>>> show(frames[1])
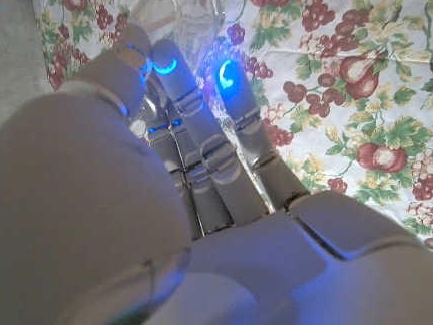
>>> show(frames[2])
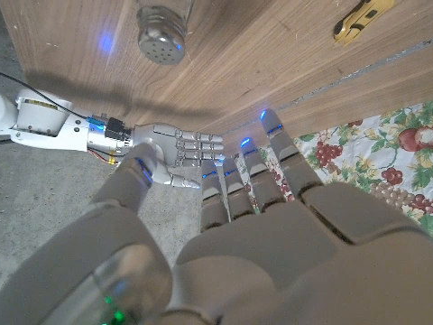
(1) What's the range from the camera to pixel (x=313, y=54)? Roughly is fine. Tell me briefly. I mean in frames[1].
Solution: Maybe 0.51m.
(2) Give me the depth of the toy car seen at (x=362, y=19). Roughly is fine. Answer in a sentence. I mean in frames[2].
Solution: It's 0.22m away.
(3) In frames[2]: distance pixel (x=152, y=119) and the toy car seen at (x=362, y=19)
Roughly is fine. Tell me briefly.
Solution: Roughly 0.51m.
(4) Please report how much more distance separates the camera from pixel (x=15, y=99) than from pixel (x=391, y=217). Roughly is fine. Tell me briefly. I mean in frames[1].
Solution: 0.24m, approximately.
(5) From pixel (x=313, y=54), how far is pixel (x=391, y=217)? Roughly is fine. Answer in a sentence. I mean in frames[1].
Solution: It's about 0.40m.
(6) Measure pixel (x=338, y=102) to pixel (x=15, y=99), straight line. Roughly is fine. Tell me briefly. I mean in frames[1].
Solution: Straight line: 1.01m.
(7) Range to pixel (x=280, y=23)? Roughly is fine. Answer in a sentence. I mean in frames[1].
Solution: I'd say 0.52m.
